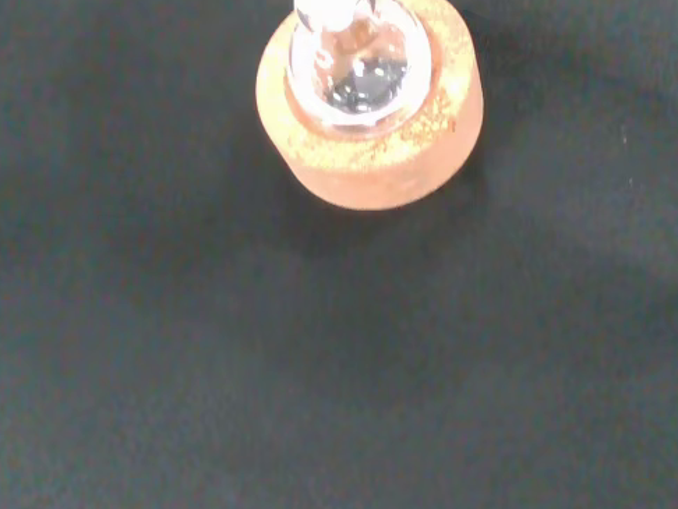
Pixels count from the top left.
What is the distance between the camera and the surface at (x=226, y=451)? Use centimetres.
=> 29.5 centimetres
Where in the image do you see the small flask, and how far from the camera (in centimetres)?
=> (x=353, y=71), 28.4 centimetres
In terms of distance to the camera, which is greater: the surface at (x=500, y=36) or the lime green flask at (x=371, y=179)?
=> Not in this picture
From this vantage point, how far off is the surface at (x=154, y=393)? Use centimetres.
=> 31.1 centimetres
